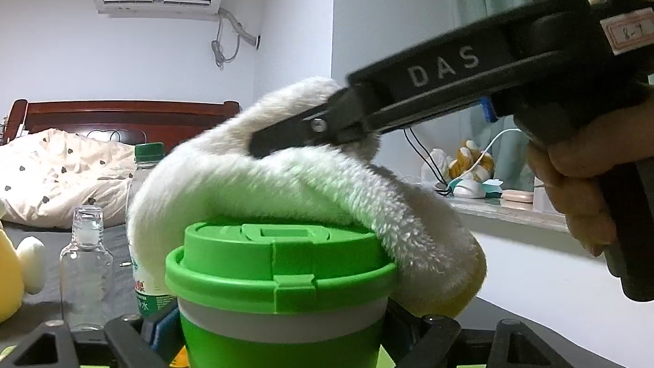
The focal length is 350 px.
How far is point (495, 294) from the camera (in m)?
0.46
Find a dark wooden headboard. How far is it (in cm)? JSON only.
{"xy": [171, 123], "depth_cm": 192.1}
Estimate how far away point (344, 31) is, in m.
1.04
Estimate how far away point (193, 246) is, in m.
0.10
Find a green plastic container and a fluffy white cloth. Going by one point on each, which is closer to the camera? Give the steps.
Green plastic container: at (283, 306), depth ≈ 8.9 cm
Fluffy white cloth: at (210, 176), depth ≈ 12.6 cm
Depths: 8.9 < 12.6
Closer to the camera: green plastic container
